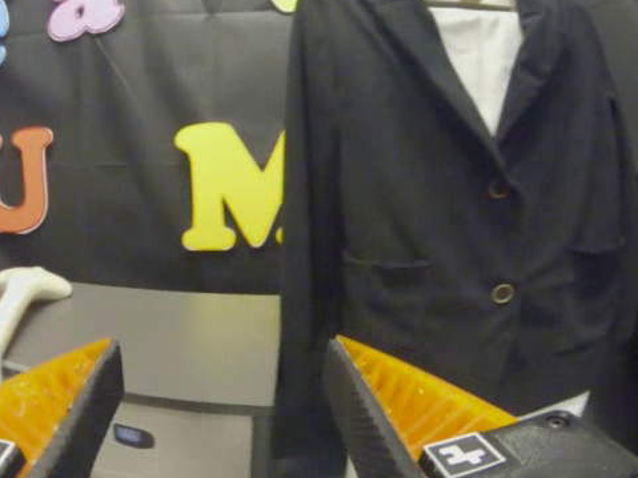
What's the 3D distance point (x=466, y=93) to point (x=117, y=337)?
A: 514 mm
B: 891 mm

A

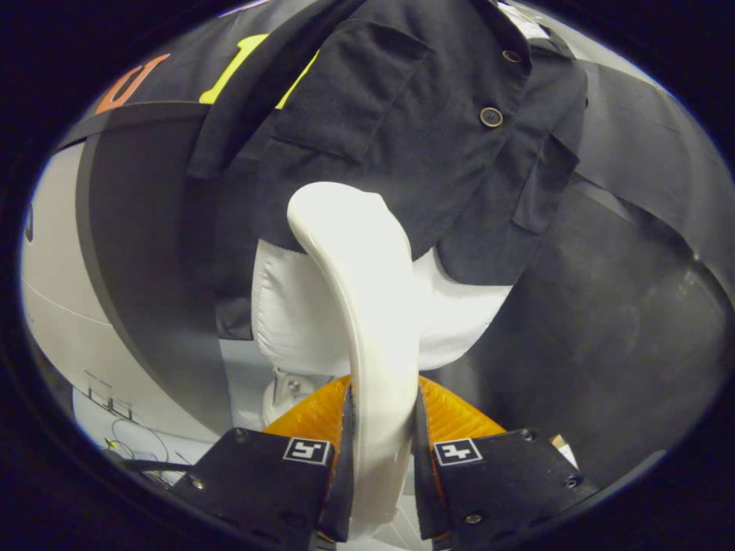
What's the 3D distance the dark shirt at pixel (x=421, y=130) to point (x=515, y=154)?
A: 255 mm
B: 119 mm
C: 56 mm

B

